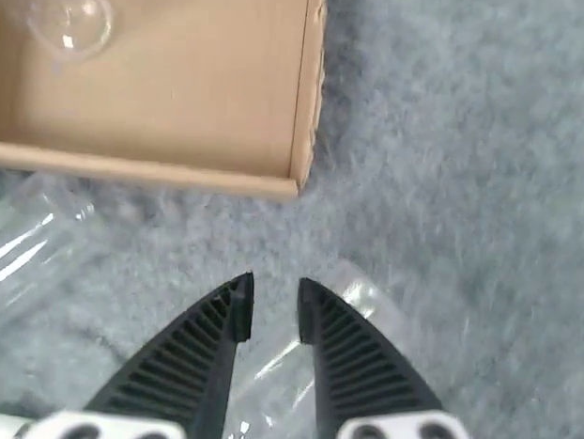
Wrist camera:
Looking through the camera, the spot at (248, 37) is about 22.8 cm away.
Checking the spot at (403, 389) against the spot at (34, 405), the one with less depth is the spot at (403, 389).
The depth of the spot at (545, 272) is 23.1 cm.
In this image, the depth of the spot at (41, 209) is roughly 21.1 cm.
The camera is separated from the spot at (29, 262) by 20.9 cm.
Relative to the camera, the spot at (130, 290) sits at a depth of 21.4 cm.
